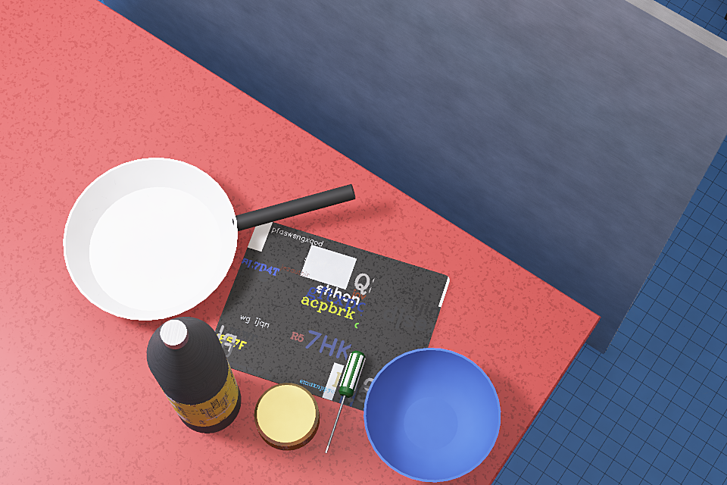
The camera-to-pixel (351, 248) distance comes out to 1.82 meters.
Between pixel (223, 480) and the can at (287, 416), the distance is 0.12 meters.
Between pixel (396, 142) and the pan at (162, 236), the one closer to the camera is the pan at (162, 236).
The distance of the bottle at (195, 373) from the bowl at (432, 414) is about 0.37 meters.
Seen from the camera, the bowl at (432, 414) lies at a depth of 1.73 meters.
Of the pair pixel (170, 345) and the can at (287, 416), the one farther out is the can at (287, 416).
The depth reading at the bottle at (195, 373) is 1.50 meters.
